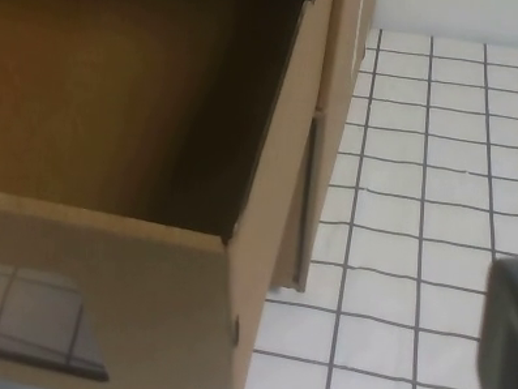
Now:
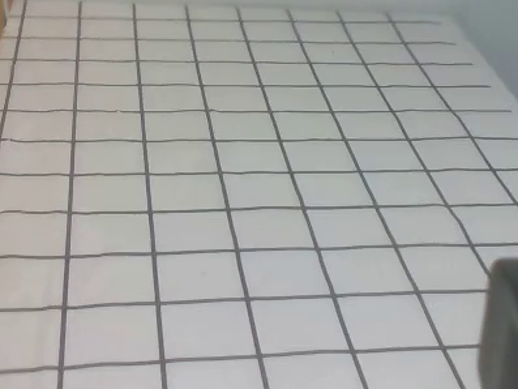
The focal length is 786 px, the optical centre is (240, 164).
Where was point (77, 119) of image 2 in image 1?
[427, 175]
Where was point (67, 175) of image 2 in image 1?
[416, 238]
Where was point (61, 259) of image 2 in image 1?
[411, 329]
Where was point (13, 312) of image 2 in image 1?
[370, 376]
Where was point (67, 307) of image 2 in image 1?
[416, 383]
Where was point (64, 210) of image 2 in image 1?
[414, 277]
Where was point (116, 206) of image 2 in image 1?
[462, 282]
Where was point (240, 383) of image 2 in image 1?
out of view
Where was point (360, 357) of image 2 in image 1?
out of view
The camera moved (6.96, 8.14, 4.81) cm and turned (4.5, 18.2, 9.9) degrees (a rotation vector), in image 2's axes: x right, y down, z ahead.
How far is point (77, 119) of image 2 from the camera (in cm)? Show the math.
In image 1: (427, 175)
Lens distortion: small
With the camera's turn undone = (427, 175) rotated by (-4.5, -18.2, -9.9) degrees = (179, 226)
Shift in y = 226 - 119 = 107 px
Pixels from centre = 226 - 164 = 62 px
Depth = (focal length · move down - pixels from centre · move ahead) / shift = (786 · 8.14 - 62 · 4.81) / 107 = (6398.04 - 298.22) / 107 = 6099.82 / 107 = 57.0 cm
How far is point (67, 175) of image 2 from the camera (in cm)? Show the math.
In image 1: (416, 238)
Lens distortion: small
With the camera's turn undone = (416, 238) rotated by (-4.5, -18.2, -9.9) degrees = (180, 289)
Shift in y = 289 - 175 = 114 px
Pixels from centre = 289 - 164 = 125 px
Depth = (focal length · move down - pixels from centre · move ahead) / shift = (786 · 8.14 - 125 · 4.81) / 114 = (6398.04 - 601.25) / 114 = 5796.79 / 114 = 50.8 cm
